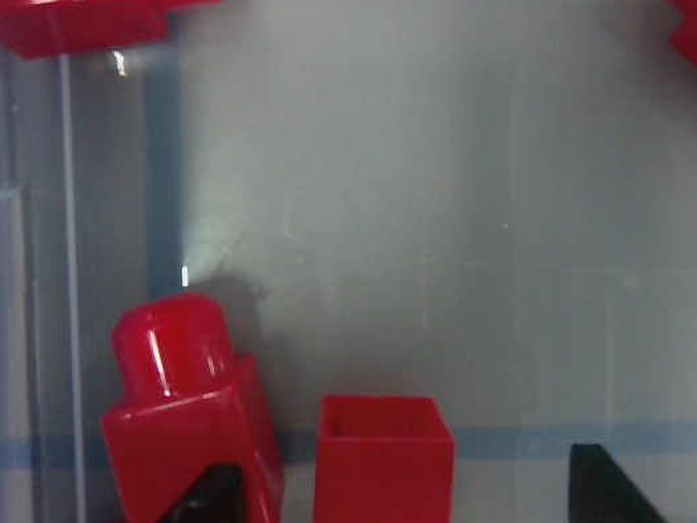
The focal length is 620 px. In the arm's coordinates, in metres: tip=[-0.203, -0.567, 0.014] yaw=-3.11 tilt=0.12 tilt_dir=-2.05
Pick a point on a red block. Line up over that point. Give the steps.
Red block: at (385, 459)
Going straight down, the gripper lands at: (399, 467)
Offset right in the image ≈ -0.007 m
Offset up in the image ≈ 0.010 m
Image right, in the arm's axes = (cos(yaw), sin(yaw)) = (cos(-3.11), sin(-3.11)) = (-1.000, -0.032)
Image up, in the arm's axes = (-sin(yaw), cos(yaw)) = (0.032, -1.000)
Move = offset right · image right + offset up · image up = -0.007 · (-1.000, -0.032) + 0.010 · (0.032, -1.000) = (0.007, -0.010) m
Target = tip + move = (-0.203, -0.567) + (0.007, -0.010) = (-0.196, -0.577) m
Length of the move = √(0.007² + (-0.010)²) = 0.012 m
Lined up to begin with (within 0.02 m)? 0.012 < 0.02, so yes
